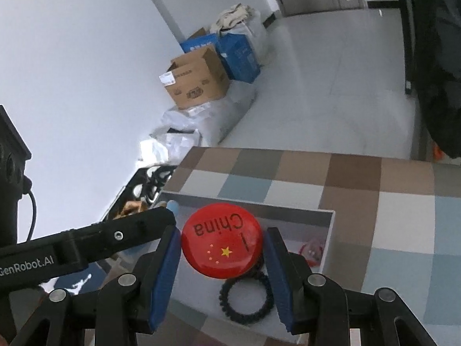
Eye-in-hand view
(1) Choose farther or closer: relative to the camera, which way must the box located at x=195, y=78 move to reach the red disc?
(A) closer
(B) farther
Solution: A
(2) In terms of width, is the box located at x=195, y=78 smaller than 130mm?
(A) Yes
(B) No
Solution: B
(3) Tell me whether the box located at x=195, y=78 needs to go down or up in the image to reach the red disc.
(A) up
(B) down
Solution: B
